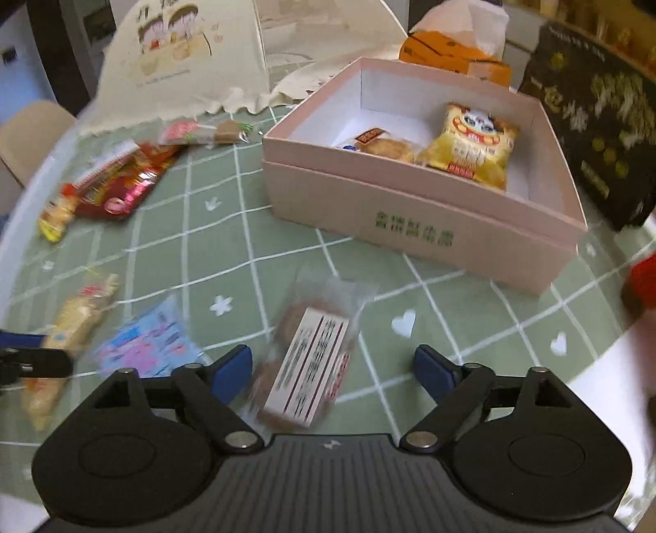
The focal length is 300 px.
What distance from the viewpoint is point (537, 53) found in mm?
246

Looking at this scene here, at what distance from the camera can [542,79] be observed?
25.5 cm

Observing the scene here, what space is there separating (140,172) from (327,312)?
0.785 feet

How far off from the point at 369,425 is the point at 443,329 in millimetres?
68

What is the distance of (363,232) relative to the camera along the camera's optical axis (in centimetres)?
19.5

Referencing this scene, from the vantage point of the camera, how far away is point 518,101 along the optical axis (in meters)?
0.23

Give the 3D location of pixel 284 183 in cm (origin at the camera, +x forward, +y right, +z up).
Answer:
(18.7, -3.0, 5.9)

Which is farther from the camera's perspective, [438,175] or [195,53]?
[195,53]

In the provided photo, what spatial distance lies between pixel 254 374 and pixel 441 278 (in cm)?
12.5

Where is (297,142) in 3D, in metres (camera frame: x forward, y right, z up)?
(0.159, -0.019, 0.075)

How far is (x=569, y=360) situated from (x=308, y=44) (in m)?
0.71

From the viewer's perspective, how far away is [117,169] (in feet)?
0.81

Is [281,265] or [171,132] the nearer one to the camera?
[281,265]

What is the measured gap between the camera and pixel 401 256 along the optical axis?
0.20 metres

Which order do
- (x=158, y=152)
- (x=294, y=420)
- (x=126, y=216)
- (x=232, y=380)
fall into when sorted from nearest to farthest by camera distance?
(x=232, y=380)
(x=294, y=420)
(x=126, y=216)
(x=158, y=152)

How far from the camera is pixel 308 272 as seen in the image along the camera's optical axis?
19.1cm

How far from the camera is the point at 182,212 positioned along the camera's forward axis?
22.9 centimetres

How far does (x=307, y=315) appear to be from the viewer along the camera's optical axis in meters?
0.17

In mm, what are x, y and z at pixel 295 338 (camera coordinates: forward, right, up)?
(166, -20, -34)

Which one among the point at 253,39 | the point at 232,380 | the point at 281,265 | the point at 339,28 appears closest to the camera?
the point at 232,380

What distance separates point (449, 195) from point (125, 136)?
434 mm

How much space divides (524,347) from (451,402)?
12.1 cm

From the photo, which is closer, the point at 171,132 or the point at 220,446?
the point at 220,446
